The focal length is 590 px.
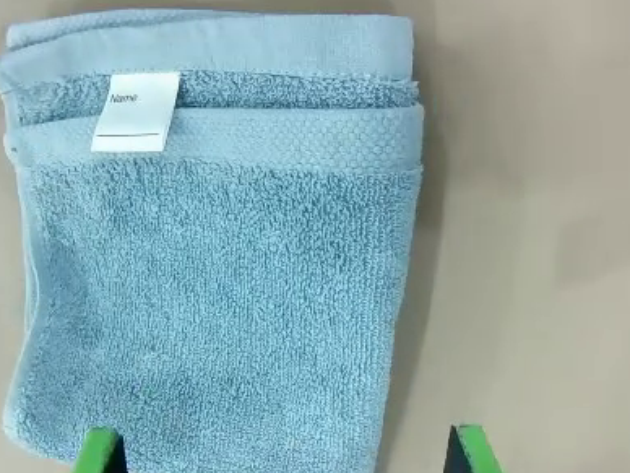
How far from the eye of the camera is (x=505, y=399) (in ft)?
0.726

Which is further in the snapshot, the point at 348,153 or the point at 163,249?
the point at 163,249

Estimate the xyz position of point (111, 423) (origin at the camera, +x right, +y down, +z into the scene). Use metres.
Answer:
(-0.085, 0.078, 0.229)

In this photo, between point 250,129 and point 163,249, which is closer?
point 250,129

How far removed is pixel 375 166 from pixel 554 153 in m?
0.065

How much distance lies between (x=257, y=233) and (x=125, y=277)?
0.200ft

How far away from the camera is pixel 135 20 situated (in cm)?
20.3

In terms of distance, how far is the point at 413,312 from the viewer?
0.224 m

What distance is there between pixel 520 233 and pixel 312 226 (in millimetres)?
75

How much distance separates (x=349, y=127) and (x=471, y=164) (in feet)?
0.163

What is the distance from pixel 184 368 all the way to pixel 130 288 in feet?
0.125

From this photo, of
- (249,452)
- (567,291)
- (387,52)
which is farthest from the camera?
(249,452)

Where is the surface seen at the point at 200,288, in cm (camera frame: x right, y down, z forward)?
(-4.2, 1.9, 21.4)

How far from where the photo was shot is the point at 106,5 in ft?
0.729

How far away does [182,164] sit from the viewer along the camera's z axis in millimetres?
200

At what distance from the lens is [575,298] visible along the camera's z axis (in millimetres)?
203

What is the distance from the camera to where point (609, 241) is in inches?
7.65

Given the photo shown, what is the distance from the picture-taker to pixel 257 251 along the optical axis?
0.665 ft

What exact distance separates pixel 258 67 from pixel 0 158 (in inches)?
6.06

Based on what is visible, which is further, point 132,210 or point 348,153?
point 132,210

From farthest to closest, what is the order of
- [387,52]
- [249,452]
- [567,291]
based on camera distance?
[249,452] > [567,291] > [387,52]

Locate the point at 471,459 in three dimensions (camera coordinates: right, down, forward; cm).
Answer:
(3.6, 4.9, 12.3)

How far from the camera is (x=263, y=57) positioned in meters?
0.187
